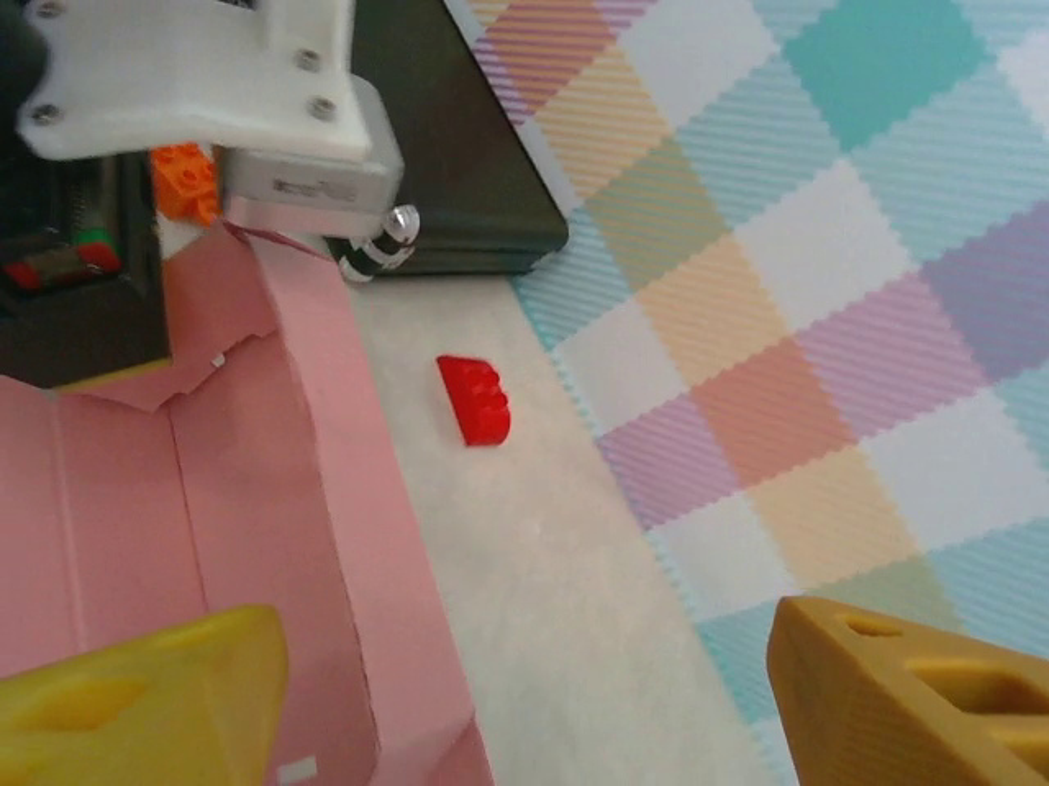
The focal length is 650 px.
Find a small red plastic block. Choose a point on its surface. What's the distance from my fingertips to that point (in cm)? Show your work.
Where the fingertips would meet: at (527, 637), depth ≈ 9.3 cm
Small red plastic block: at (471, 380), depth ≈ 41.3 cm
Ahead = object depth - fingertip depth = 41.3 - 9.3 = 32.0 cm
Right of the fingertips ≈ -3.1 cm
Down from the fingertips ≈ -4.4 cm
Straight-line distance = √(ahead² + right² + down²) = √(32.0² + (-3.1)² + (-4.4)²) = 32.4 cm
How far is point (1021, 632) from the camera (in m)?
0.409
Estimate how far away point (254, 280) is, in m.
0.202
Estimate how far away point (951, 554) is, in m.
0.422
